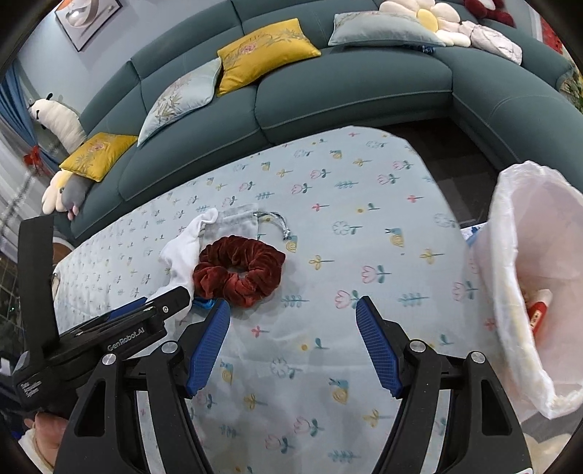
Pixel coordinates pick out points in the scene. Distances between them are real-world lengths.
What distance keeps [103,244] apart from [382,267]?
55.0cm

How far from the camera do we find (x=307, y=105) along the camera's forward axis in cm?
57.8

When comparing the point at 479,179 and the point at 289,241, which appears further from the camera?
the point at 479,179

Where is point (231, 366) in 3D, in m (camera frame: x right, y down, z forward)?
(-0.053, 0.106, 0.172)

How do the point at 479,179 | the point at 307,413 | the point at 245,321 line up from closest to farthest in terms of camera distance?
the point at 307,413
the point at 245,321
the point at 479,179

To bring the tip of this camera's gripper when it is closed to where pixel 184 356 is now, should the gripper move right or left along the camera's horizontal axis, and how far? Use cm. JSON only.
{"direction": "left", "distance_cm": 4.3}

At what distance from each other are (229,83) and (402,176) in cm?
81.4

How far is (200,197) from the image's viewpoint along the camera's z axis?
1.028 feet

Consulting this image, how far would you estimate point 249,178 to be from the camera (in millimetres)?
294

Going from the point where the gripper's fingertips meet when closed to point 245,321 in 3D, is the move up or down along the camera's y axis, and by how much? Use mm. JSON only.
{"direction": "down", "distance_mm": 31}

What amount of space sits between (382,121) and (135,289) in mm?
819

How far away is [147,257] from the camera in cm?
29.2

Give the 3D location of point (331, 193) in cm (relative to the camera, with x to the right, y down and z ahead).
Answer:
(4.0, -5.4, 23.1)

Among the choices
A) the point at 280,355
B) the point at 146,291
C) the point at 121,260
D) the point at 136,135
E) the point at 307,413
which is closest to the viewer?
the point at 307,413

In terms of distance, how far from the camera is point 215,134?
64.7 cm

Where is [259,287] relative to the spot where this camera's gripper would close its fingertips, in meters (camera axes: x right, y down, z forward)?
(-0.028, -0.003, 0.050)

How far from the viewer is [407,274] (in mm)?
164

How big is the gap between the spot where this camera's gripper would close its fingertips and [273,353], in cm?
6.6

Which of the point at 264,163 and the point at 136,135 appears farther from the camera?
the point at 136,135

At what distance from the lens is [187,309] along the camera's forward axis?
0.624 feet

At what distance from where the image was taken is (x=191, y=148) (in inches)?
26.39

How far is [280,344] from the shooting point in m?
0.170

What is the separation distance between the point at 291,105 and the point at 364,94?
0.732 ft

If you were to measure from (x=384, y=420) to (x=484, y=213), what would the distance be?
0.787 m

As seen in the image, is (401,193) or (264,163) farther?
(264,163)

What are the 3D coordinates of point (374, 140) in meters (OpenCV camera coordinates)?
(0.105, -0.134, 0.255)

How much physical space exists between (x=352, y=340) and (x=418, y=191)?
0.504ft
